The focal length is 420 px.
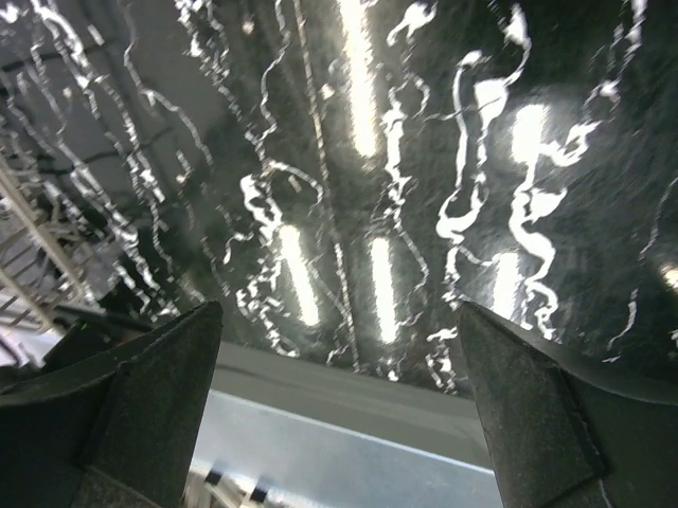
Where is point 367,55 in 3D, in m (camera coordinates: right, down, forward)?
(0.011, -0.095, 0.193)

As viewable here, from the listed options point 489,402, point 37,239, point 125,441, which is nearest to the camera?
point 125,441

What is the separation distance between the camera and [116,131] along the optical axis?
11.17 inches

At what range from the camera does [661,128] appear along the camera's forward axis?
0.561 feet

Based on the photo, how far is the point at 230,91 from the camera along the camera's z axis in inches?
9.10

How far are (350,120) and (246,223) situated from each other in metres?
0.120

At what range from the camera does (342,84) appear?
206 millimetres

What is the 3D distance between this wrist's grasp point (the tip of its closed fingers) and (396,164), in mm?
109

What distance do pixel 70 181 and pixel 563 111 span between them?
361mm

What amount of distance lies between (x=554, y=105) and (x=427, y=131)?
57 mm

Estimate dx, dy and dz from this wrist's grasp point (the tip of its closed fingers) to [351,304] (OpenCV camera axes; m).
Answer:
(0.008, 0.016, 0.171)

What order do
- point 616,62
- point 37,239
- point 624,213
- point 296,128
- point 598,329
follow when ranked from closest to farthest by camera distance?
1. point 616,62
2. point 624,213
3. point 296,128
4. point 598,329
5. point 37,239

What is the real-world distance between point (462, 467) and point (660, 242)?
32.7cm

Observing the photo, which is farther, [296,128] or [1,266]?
[1,266]

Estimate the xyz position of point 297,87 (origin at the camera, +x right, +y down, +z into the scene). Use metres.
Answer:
(-0.024, -0.089, 0.216)

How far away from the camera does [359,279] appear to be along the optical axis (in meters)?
0.299

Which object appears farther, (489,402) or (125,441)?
(489,402)

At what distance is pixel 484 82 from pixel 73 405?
188 millimetres

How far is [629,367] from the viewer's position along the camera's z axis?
265mm

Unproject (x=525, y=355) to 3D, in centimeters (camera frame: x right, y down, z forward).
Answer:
(4.2, 2.2, 9.5)

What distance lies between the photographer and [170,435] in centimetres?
10.6

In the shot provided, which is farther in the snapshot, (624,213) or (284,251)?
(284,251)

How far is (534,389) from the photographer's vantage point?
0.091m

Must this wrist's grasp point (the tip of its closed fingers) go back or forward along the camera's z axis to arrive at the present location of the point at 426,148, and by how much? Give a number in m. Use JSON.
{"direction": "forward", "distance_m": 0.065}

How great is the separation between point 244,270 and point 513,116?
0.231 metres

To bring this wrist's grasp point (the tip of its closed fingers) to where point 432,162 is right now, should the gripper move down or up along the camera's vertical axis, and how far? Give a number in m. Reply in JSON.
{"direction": "up", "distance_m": 0.070}

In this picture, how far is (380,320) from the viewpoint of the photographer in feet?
1.053
